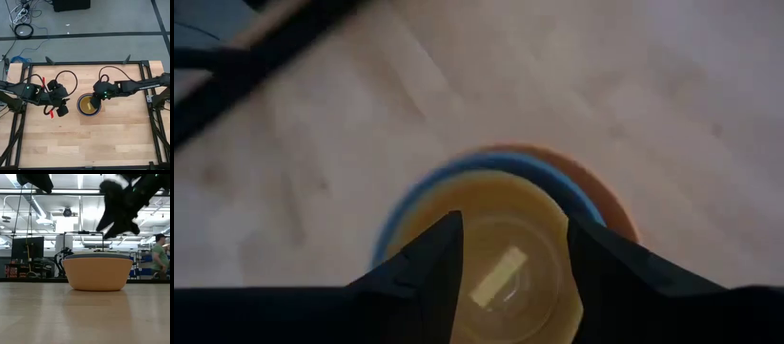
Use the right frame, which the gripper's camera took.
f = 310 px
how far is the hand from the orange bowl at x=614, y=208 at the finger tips 86 mm
